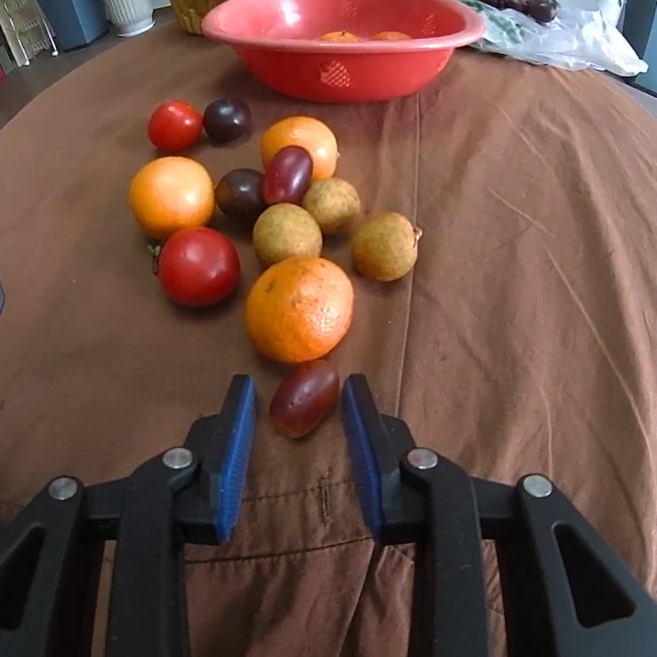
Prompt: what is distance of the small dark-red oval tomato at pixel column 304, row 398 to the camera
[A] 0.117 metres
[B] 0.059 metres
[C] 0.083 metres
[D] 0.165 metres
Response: A

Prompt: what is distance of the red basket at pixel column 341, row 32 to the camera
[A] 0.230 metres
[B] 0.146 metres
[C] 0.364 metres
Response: A

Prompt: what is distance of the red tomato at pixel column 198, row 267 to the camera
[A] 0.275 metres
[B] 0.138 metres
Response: B

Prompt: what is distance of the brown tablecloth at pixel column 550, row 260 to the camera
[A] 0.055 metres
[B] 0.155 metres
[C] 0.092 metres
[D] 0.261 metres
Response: B

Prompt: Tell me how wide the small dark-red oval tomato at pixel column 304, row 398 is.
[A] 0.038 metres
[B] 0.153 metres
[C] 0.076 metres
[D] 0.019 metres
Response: D

